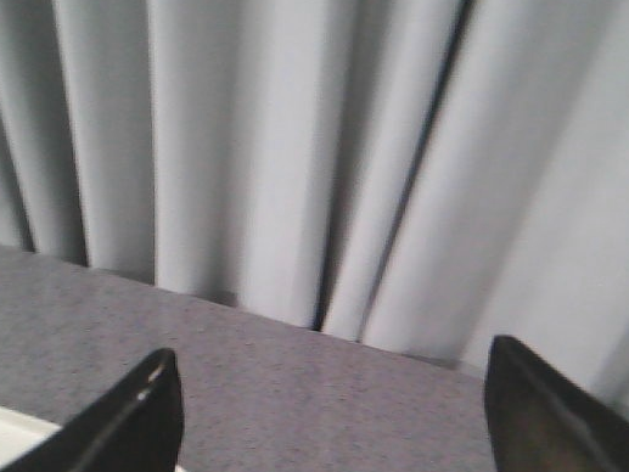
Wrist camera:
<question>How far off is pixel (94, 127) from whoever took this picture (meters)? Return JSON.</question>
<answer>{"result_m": 0.606}</answer>
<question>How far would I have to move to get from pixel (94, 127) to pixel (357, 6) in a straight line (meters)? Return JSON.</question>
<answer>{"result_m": 0.294}</answer>
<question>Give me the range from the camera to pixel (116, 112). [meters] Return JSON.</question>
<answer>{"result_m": 0.606}</answer>
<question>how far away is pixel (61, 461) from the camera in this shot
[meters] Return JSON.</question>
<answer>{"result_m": 0.076}</answer>
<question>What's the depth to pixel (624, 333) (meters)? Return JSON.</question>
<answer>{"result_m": 0.565}</answer>
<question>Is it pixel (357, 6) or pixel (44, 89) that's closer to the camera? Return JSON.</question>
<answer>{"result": "pixel (357, 6)"}</answer>
